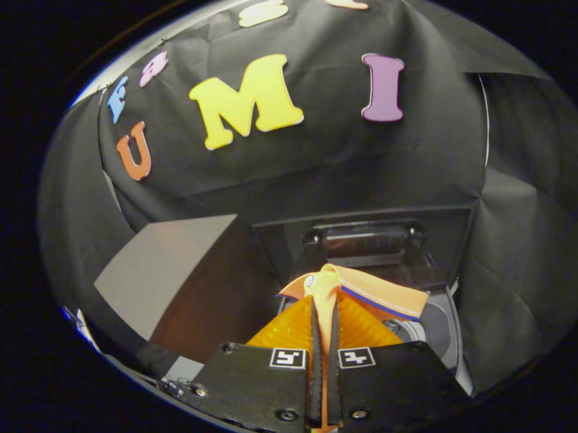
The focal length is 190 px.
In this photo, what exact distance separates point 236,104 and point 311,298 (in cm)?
62.9

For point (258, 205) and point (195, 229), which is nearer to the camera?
point (195, 229)

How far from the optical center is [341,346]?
0.07 m

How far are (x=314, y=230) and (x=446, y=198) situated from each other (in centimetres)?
57.2

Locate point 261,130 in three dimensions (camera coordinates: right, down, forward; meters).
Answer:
(-0.101, -0.309, 0.553)

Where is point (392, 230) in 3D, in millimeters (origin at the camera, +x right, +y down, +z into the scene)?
(146, 23, 247)

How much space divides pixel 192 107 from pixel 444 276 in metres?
0.93

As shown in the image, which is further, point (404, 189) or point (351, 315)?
point (404, 189)

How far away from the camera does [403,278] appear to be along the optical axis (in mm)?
291

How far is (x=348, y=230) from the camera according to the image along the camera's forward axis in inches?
10.71

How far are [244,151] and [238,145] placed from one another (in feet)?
0.11

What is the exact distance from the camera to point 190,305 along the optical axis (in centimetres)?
22.2

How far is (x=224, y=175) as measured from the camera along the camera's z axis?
0.69 metres

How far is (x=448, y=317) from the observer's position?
0.22m

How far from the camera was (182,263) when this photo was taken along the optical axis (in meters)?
0.27

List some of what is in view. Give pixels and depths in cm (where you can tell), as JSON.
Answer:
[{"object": "orange garment", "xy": [357, 294], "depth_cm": 12.9}, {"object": "raised lid", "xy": [369, 240], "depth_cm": 26.2}, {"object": "washing machine", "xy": [442, 331], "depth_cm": 21.7}, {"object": "grey panel", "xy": [159, 270]}]

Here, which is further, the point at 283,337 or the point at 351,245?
the point at 351,245

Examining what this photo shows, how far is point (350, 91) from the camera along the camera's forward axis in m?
0.44
